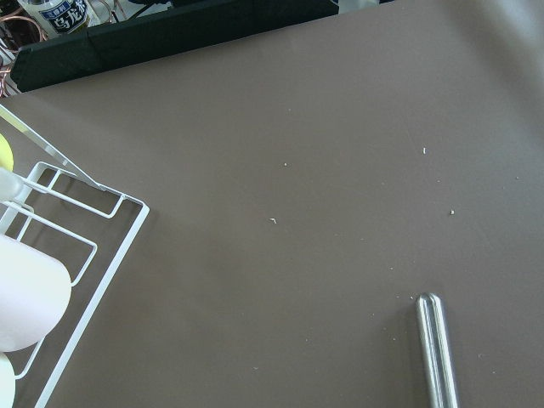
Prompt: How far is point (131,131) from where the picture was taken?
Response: 43.8 cm

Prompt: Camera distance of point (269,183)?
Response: 41.1 cm

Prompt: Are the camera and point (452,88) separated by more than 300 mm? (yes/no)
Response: yes

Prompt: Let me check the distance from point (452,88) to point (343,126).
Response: 13.1 cm

